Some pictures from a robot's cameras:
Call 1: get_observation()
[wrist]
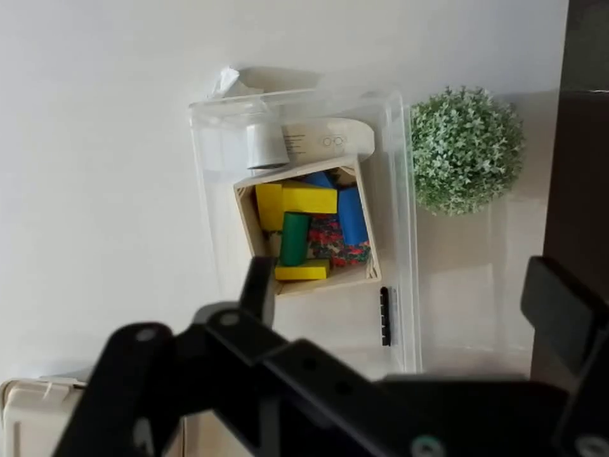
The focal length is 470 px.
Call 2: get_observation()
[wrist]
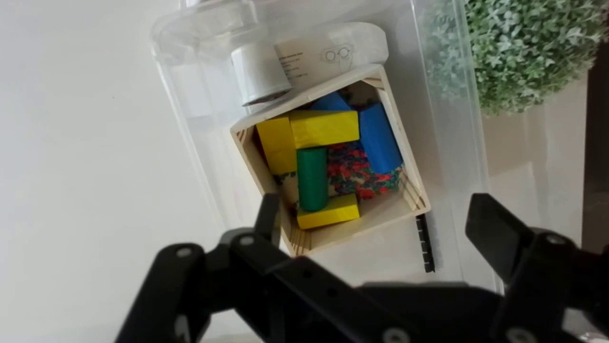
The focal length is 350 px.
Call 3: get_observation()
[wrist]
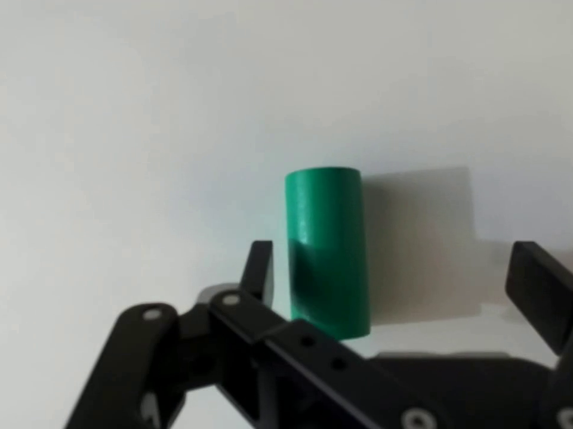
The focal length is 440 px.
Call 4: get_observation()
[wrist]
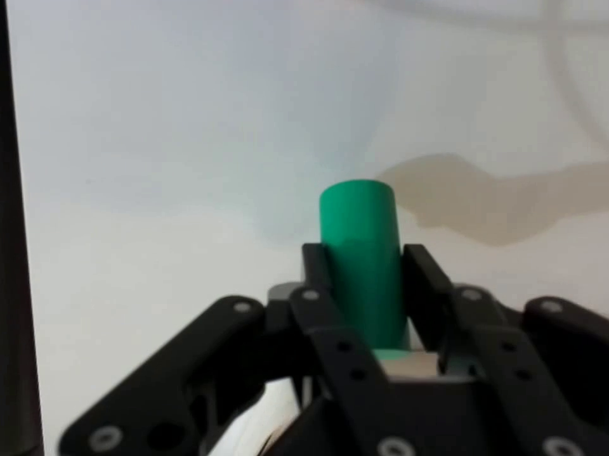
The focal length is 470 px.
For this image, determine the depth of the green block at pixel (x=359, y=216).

Approx. 6.5 in

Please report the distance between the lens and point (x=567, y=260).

Approx. 12.0 in

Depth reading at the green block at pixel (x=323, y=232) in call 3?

Approx. 5.9 in

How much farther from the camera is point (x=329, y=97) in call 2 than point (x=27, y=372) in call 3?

4.7 in

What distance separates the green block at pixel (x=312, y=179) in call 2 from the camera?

Approx. 13.0 in

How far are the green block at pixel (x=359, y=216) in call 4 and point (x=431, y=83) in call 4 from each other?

Approx. 2.6 in

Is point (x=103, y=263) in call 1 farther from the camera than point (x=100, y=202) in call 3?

Yes

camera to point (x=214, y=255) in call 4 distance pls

Approx. 8.1 in

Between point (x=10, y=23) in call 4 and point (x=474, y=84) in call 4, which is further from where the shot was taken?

Point (x=474, y=84) in call 4

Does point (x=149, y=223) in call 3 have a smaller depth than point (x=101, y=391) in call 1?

No

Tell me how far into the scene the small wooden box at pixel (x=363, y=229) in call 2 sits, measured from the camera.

Approx. 12.4 in

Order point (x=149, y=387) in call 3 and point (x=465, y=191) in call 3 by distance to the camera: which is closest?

Point (x=149, y=387) in call 3

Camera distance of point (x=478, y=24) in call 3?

Approx. 7.0 in

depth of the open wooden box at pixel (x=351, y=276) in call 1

Approx. 20.3 in

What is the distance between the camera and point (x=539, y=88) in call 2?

Approx. 9.7 in

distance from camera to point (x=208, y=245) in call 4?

Approx. 7.9 in

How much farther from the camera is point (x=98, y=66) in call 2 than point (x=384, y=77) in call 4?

5.9 in

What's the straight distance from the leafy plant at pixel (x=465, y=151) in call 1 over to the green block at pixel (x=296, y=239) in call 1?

Approx. 8.1 in

